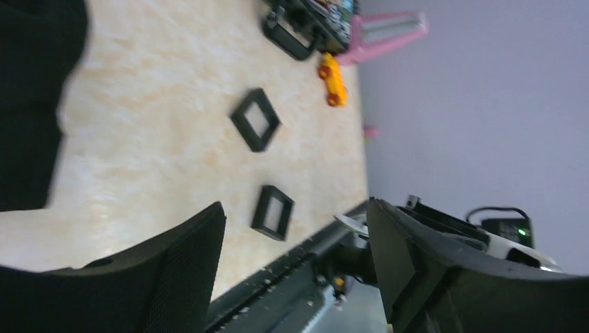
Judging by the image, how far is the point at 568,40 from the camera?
0.640 meters

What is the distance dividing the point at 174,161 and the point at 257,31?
25.3 cm

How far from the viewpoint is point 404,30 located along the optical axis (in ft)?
2.043

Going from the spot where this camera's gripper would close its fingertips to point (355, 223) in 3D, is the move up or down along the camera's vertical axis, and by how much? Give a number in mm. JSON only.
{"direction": "down", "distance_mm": 39}

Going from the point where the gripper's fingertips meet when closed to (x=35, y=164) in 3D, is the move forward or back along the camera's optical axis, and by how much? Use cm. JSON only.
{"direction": "forward", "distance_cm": 7.4}

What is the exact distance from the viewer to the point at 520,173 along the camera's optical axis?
28.31 inches

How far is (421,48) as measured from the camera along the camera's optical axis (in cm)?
79.6

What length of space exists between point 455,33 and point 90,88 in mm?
800

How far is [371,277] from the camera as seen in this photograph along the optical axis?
572mm

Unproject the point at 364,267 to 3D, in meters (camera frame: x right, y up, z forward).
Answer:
(0.127, -0.198, 0.587)

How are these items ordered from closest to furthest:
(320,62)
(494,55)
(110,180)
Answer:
(110,180)
(320,62)
(494,55)

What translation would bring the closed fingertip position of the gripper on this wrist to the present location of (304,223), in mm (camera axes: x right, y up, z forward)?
(10, -87, 418)

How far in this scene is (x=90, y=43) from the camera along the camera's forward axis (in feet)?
0.878

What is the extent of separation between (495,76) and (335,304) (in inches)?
25.88

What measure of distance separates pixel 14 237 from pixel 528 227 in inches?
19.65

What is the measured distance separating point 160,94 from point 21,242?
0.179m

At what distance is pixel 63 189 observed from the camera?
0.248m

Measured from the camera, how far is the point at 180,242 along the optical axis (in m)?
0.090

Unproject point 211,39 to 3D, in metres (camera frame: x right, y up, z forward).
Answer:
(-0.114, 0.165, 0.388)

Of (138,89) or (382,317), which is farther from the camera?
(382,317)

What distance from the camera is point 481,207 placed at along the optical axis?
774mm

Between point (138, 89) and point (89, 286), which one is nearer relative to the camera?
point (89, 286)

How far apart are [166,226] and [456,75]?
2.495 feet

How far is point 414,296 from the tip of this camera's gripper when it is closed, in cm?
7.2

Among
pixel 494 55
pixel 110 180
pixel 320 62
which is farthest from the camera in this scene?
pixel 494 55

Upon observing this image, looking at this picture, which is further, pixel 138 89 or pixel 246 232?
pixel 246 232

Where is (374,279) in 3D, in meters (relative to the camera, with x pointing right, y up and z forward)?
(0.141, -0.215, 0.566)
